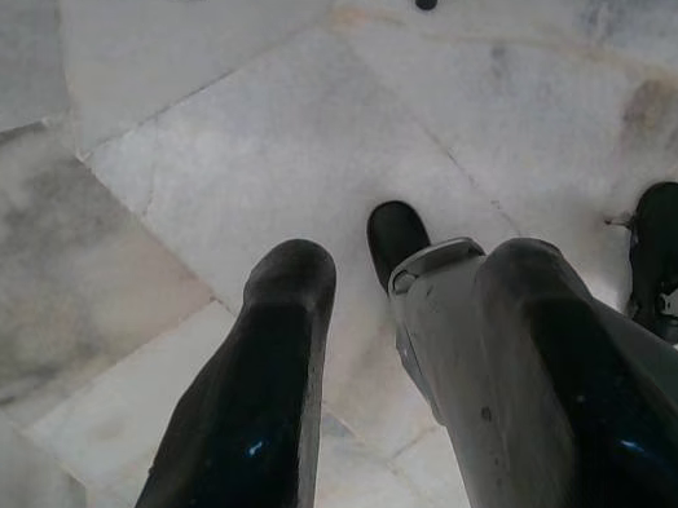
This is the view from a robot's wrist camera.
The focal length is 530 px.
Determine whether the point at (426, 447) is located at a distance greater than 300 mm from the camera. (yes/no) yes
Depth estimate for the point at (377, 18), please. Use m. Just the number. 0.572
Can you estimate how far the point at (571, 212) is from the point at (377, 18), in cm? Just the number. 31.1
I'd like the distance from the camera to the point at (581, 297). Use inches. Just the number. 3.1
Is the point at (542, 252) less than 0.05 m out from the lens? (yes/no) no
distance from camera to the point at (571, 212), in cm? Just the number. 59.6
